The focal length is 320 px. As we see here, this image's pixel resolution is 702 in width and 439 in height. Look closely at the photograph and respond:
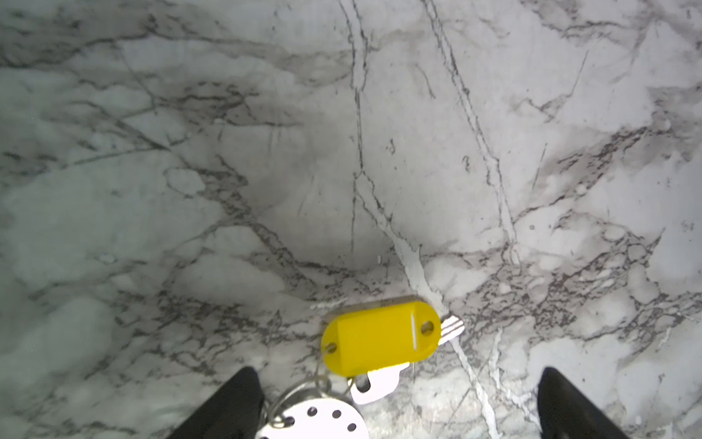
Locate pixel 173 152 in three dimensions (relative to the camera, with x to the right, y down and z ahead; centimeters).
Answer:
(-5.9, -2.1, 11.6)

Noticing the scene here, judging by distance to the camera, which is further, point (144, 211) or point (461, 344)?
point (461, 344)

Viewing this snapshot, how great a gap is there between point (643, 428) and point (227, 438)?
21.1 centimetres

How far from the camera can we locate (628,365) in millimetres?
153

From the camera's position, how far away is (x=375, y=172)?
126 millimetres

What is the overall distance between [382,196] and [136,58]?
9.3 cm

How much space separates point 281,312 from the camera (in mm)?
125

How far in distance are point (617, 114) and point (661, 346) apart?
0.12 metres

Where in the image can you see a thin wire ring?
(302, 393)

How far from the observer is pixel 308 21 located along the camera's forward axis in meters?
0.12

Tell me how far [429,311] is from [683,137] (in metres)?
0.17

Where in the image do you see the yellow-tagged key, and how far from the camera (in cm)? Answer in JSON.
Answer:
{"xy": [380, 338], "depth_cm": 12.6}

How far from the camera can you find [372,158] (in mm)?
126

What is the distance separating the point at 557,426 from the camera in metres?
0.07

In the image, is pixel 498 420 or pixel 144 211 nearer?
pixel 144 211

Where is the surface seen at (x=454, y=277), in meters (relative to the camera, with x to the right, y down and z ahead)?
(0.046, 0.024, 0.134)

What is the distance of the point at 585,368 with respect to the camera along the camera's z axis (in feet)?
0.49

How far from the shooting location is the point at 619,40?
5.44 inches
